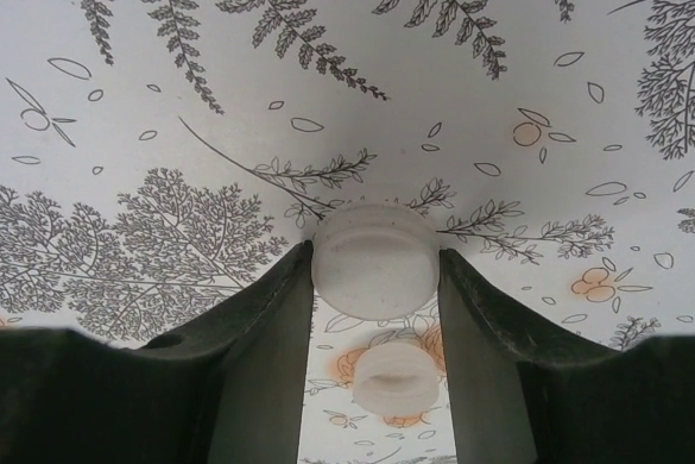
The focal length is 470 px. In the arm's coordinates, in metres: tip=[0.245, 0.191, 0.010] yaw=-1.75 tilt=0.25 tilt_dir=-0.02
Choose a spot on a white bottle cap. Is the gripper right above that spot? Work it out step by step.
White bottle cap: pixel (397, 375)
Spot straight below the gripper: (377, 255)
Gap right in the picture: about 0.008 m
Gap up in the picture: about -0.065 m
Picture right, in the arm's axes = (cos(yaw), sin(yaw)) = (cos(-1.75), sin(-1.75)) = (-0.178, -0.984)
Picture up, in the arm's axes = (-sin(yaw), cos(yaw)) = (0.984, -0.178)
Move = gap right * picture right + gap up * picture up = 0.008 * (-0.178, -0.984) + (-0.065) * (0.984, -0.178) = (-0.065, 0.004) m
New position = tip + move = (0.245, 0.191) + (-0.065, 0.004) = (0.180, 0.195) m
Length of the move = sqrt((-0.065)^2 + 0.004^2) = 0.065 m
Lined up (within 0.02 m)? 0.065 >= 0.02, so no
